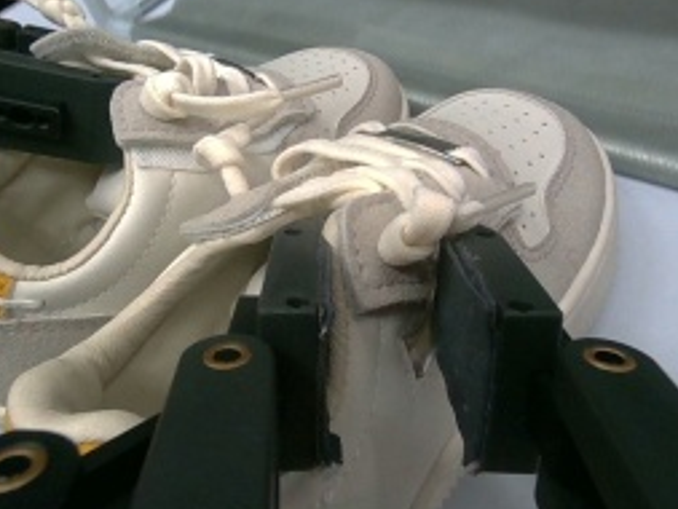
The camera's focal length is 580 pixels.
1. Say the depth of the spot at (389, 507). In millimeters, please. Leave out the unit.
96
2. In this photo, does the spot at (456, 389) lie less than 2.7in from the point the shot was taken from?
no
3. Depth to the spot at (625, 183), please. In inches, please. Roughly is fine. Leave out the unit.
7
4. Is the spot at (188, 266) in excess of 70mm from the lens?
yes
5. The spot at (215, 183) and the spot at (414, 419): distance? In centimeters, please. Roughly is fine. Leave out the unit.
6
